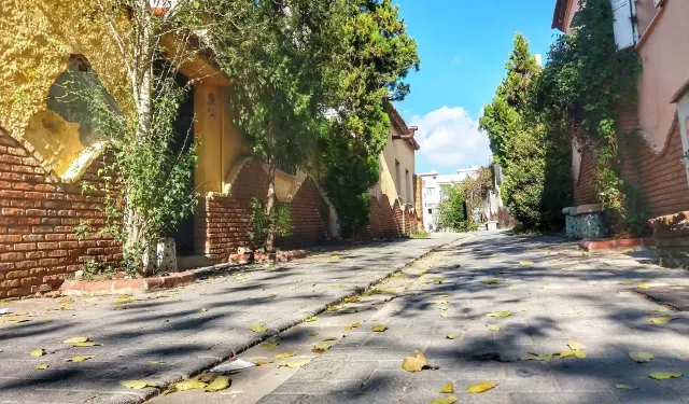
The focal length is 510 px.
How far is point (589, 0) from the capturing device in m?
8.56

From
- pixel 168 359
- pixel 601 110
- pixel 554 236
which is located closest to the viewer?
pixel 168 359

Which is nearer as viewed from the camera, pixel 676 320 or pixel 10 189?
pixel 676 320

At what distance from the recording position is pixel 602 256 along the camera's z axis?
23.3ft

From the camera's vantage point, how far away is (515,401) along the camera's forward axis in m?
2.00

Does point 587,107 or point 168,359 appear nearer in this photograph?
point 168,359

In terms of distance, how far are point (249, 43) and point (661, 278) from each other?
638cm

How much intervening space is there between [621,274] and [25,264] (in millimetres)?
6126

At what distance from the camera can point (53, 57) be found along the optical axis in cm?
569

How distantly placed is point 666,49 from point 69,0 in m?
7.66

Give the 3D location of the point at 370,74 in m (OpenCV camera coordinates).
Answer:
(0.77, -3.73, 14.94)

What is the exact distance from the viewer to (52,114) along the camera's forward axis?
18.7ft

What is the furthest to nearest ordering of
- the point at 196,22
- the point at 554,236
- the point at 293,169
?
the point at 554,236, the point at 293,169, the point at 196,22

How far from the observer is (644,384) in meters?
2.08

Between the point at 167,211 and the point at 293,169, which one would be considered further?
the point at 293,169

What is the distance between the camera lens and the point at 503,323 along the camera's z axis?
3410 millimetres

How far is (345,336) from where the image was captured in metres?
3.35

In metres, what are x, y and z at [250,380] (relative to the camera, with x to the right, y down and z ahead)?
(-0.47, 0.89, 2.55)

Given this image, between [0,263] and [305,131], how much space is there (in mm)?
5365

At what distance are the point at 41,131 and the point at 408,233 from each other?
21.7 meters

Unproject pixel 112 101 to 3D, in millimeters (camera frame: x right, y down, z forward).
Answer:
(-3031, -1308, 6656)

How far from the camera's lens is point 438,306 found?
4.24 metres

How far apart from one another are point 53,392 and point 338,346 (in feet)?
4.91
